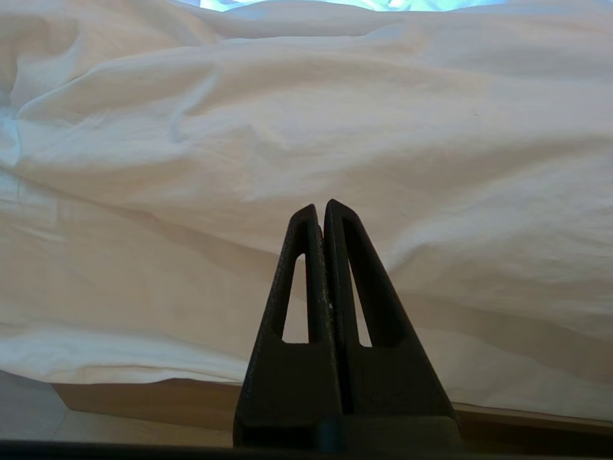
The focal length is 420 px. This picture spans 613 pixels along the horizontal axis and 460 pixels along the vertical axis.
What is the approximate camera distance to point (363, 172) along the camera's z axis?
0.995ft

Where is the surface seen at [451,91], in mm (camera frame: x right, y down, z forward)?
(112, -107, 329)

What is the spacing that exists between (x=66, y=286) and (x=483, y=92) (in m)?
0.470

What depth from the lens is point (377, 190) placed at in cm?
30.6

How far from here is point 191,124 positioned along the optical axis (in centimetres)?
33.1

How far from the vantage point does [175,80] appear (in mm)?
338

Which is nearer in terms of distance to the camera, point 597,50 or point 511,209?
point 511,209

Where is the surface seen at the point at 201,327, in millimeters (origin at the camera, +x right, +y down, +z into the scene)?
(-120, 111, 470)

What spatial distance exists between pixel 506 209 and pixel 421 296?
127mm

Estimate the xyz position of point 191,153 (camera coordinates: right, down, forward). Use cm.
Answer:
(-9.1, -6.1, 32.5)

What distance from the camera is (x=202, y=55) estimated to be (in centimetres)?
34.7

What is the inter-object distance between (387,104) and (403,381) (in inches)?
11.26

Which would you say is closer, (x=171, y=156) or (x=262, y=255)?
(x=171, y=156)

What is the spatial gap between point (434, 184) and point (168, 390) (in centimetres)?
51.7

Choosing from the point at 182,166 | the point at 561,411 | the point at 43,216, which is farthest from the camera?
the point at 561,411

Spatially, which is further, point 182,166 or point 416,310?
point 416,310

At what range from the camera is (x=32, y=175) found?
37.0 centimetres

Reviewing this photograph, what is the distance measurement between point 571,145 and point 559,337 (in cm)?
19.9

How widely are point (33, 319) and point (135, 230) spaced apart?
0.240 m

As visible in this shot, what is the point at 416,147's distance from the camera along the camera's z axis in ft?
1.000

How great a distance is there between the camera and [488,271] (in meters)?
0.305

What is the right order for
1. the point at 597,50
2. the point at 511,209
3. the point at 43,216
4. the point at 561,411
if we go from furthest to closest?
the point at 561,411 > the point at 43,216 > the point at 597,50 > the point at 511,209

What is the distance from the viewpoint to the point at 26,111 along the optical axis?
0.352 metres
